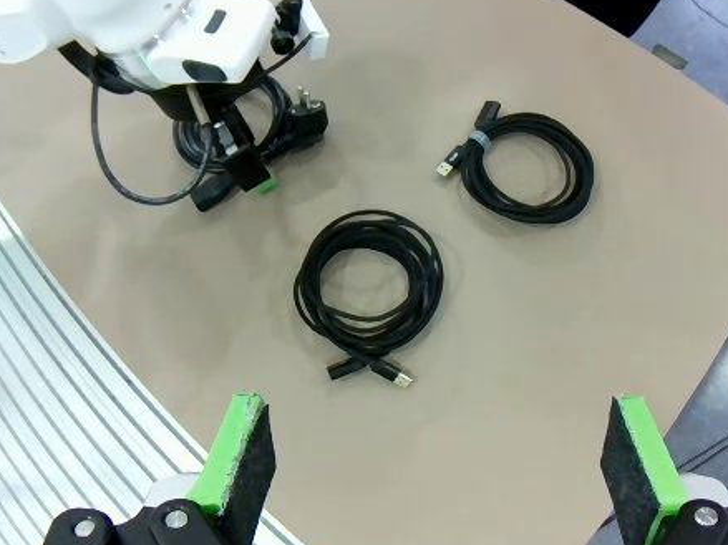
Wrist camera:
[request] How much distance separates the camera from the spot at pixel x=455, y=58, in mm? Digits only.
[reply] 599
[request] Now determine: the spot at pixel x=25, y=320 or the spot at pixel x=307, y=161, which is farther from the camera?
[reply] spot at pixel x=25, y=320
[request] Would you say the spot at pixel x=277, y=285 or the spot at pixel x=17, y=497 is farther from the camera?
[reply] spot at pixel x=17, y=497
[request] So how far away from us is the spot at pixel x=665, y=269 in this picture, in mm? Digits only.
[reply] 502
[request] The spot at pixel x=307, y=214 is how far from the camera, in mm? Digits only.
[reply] 563
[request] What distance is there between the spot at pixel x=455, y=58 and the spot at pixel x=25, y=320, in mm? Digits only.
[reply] 647
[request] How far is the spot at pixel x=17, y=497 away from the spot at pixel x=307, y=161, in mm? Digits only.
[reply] 579
